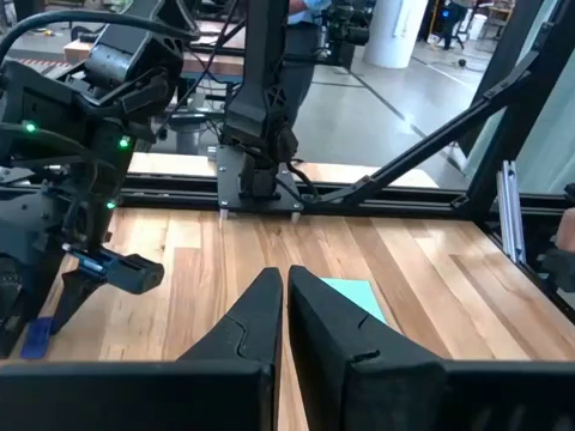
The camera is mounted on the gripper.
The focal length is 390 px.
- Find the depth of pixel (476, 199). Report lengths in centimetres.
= 63.5
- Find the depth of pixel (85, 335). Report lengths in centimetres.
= 35.3
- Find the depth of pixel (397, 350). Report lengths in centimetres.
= 6.3
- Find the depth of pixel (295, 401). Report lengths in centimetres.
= 33.8
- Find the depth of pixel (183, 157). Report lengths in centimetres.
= 67.5
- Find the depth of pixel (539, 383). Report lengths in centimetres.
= 3.8
